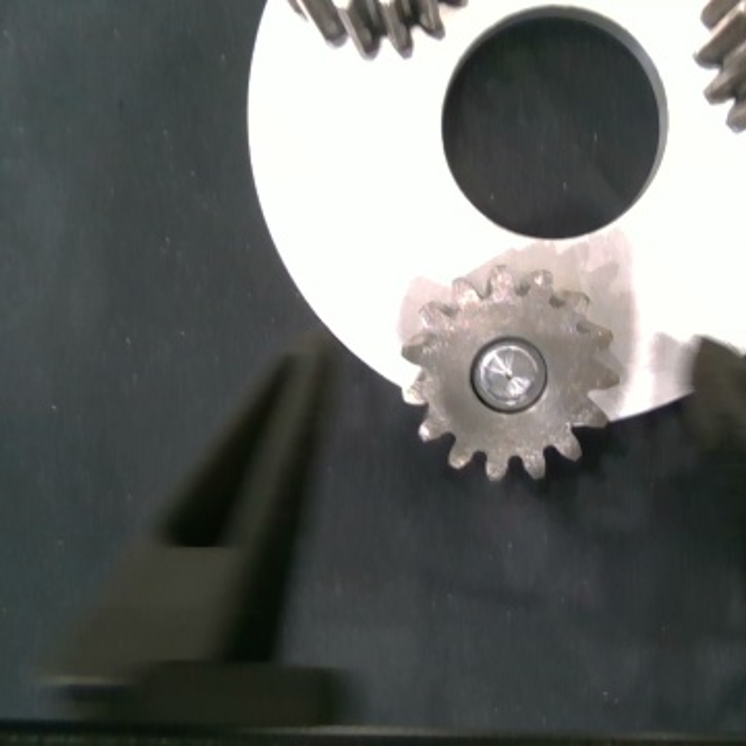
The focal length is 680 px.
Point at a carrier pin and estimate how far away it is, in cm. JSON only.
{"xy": [508, 374], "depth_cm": 12.6}
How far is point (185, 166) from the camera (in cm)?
16.1
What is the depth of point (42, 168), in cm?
16.2
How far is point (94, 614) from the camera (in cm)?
7.0
